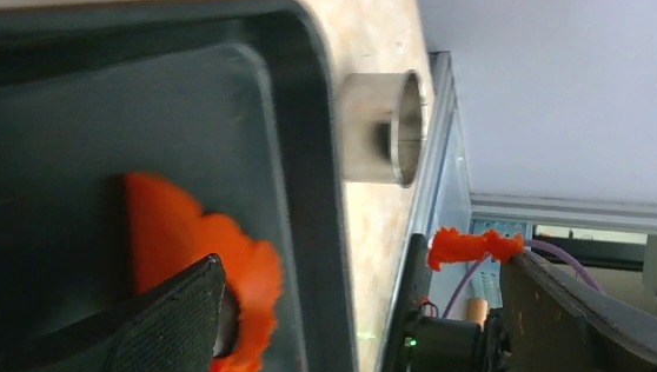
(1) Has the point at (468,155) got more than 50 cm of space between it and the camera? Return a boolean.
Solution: True
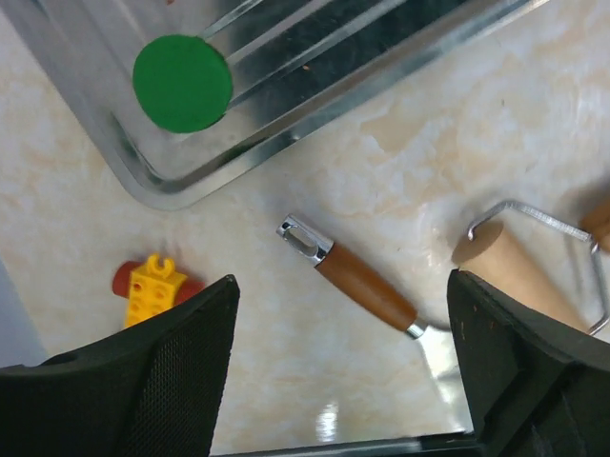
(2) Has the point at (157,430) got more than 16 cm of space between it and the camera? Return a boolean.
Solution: False
